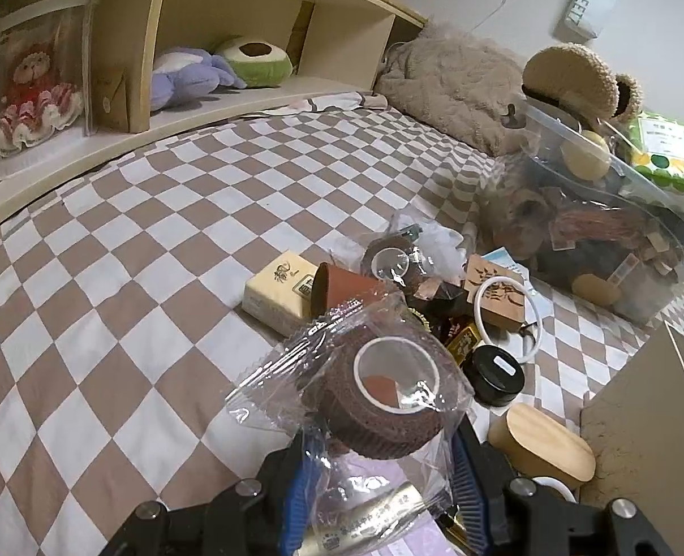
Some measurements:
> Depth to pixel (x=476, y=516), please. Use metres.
0.07
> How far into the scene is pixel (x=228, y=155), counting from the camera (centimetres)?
41
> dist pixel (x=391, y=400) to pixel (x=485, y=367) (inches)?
7
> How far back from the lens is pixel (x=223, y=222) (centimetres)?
30
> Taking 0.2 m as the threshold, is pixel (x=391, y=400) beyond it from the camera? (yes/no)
no
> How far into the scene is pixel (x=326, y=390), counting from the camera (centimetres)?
10
